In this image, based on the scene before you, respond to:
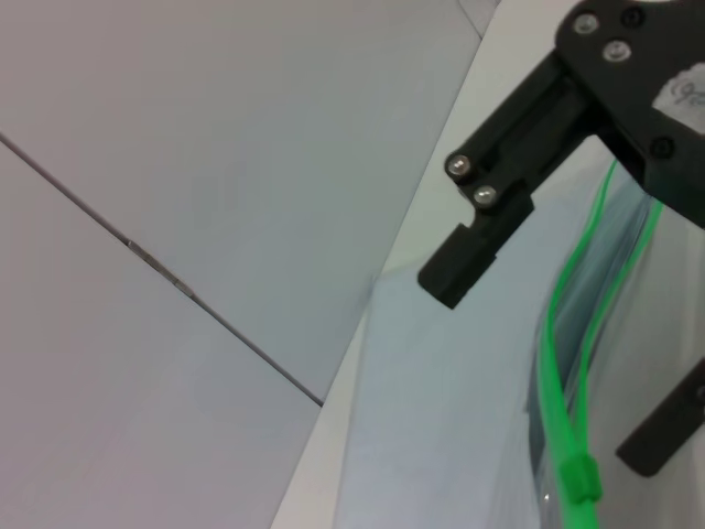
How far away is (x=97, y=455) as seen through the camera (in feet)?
1.115

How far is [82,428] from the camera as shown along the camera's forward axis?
0.335 metres

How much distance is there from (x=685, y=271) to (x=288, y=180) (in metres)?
0.245

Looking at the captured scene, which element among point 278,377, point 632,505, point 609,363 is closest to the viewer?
point 632,505

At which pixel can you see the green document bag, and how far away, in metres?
(463,419), 0.367 metres

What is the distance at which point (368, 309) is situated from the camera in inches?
19.58

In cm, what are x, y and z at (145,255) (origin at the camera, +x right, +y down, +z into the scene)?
(-10.9, -0.7, 36.9)

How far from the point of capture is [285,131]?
1.489ft

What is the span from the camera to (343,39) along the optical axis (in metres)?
0.506

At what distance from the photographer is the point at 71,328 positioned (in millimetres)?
336

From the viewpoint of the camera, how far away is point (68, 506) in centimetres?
32.8

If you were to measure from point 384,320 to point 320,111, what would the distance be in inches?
6.14

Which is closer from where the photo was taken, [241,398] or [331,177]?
[241,398]

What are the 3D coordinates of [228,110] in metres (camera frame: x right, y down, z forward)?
(-0.072, -0.098, 0.419)

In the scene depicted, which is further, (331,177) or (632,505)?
(331,177)

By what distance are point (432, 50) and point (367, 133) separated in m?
0.135

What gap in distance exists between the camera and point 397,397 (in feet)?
1.358

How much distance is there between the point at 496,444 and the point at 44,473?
22.0cm
